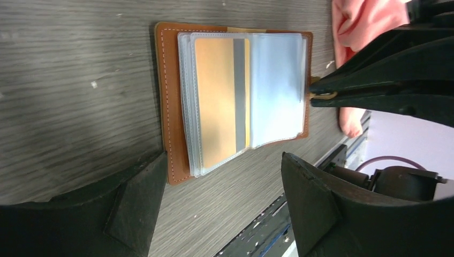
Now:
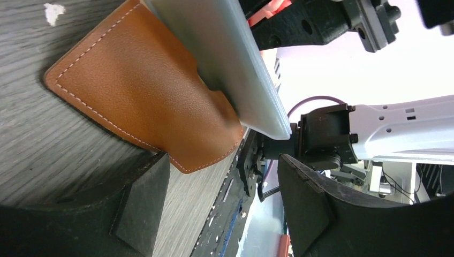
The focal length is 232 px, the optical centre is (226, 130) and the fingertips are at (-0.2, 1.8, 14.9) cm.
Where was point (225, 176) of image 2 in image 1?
[281, 194]
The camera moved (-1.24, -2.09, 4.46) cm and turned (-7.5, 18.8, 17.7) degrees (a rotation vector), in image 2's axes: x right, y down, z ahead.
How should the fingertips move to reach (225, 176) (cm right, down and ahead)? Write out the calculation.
In image 1: (281, 194)
Lens distortion: small
Without the rotation = (281, 194) rotated by (7.5, -18.8, -17.7) degrees = (216, 154)
Shift in y = 154 - 176 = -22 px
Pixels from centre = 154 - 130 = 24 px
Depth = (focal length * move down - pixels from centre * move ahead) / shift = (232 * (-2.09) - 24 * 4.46) / (-22) = (-484.88 - 107.04) / (-22) = -591.92 / (-22) = 26.9 cm
Right of the camera = (x - centre x) * depth / focal length = (225 - 226) * 26.9 / 232 = -0.1 cm
Down from the camera = (y - centre y) * depth / focal length = (176 - 130) * 26.9 / 232 = 5.3 cm
From the fingertips = (right, down, depth) - fingertips = (-0.1, 5.3, 26.9) - (-0.2, 1.8, 14.9) = (0.1, 3.5, 12.0) cm
Between the fingers? no
